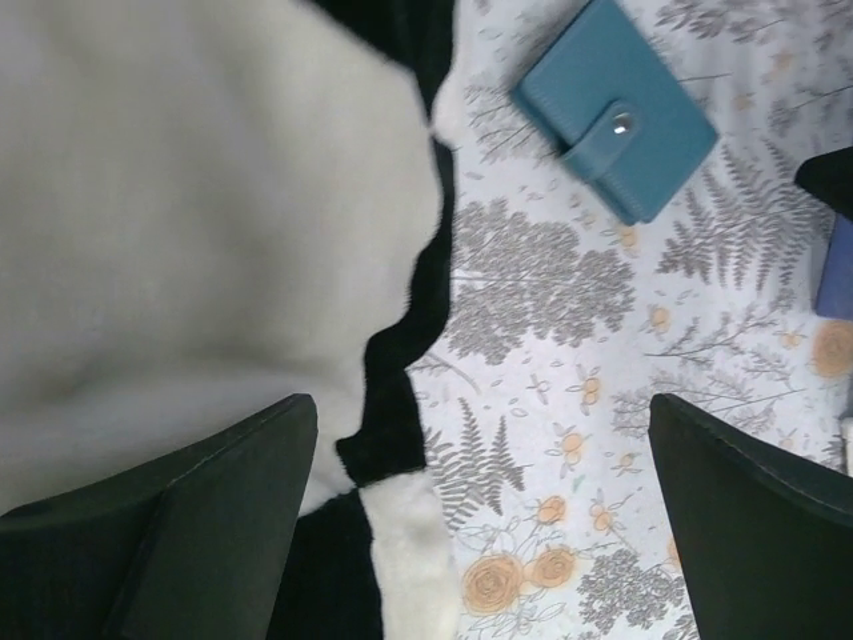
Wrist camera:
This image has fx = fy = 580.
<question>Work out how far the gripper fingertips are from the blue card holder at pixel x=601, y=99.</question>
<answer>The distance from the fingertips to the blue card holder is 20.9 cm.</answer>
